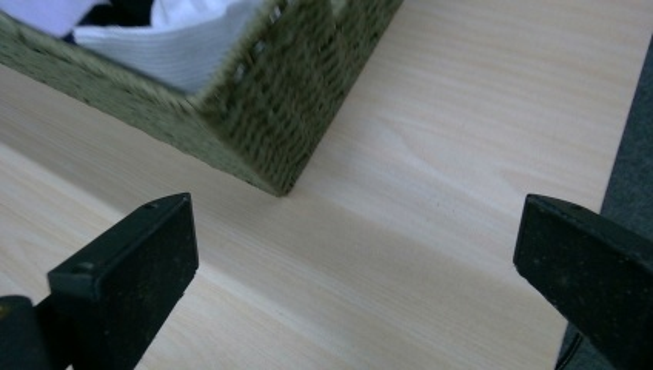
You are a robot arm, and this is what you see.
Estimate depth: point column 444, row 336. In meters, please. 0.187 m
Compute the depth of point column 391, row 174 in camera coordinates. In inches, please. 8.7 in
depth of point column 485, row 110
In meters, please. 0.228 m
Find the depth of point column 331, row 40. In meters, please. 0.189 m
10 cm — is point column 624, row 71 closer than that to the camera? no
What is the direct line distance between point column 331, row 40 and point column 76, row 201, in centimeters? 21.8 cm
